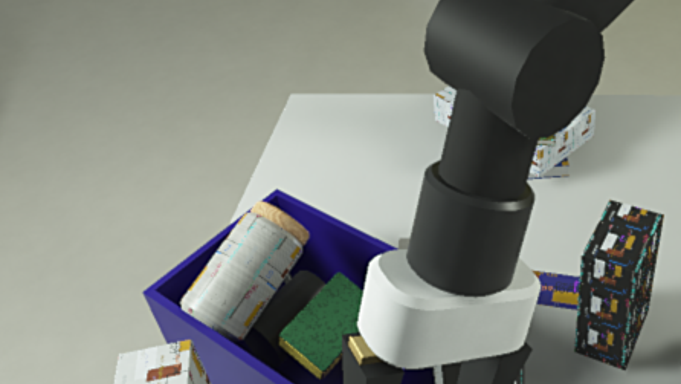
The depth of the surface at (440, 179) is 0.380 m.
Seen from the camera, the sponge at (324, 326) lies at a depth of 0.803 m.
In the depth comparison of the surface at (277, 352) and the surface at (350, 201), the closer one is the surface at (277, 352).
